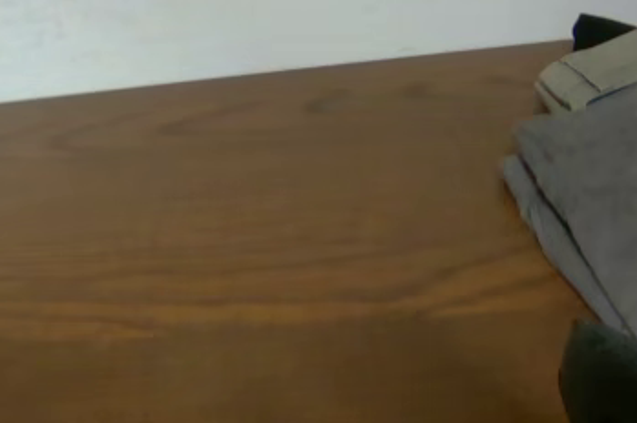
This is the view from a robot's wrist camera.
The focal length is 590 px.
How far back from the lens is the tan garment seen at (595, 72)?
Somewhere near 43.9 cm.
Operator check: the tan garment seen at (595, 72) left or right of TCP?
I'd say right.
